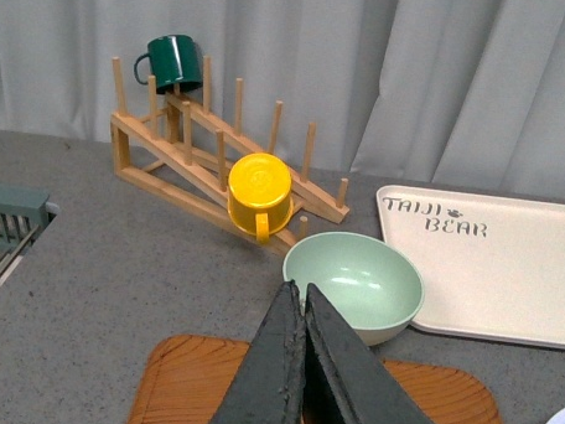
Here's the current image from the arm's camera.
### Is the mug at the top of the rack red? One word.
Green

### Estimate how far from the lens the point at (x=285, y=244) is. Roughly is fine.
About 584mm from the camera.

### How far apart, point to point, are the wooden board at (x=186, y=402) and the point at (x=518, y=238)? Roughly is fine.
Somewhere around 496mm.

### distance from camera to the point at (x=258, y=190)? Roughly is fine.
It's 523mm away.

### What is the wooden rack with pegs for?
It is used for holding mugs or cups on its pegs.

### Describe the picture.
A dark gripper reaches over a grey surface with a brown wooden board, a pale green bowl, a cream tray or board with lettering, and a wooden peg rack holding a yellow mug and a dark green mug.

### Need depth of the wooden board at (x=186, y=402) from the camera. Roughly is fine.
401mm, roughly.

